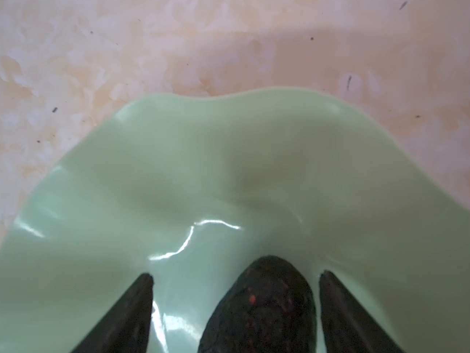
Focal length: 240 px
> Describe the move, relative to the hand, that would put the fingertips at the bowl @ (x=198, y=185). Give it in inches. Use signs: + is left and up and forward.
0.7, 0.6, 1.6
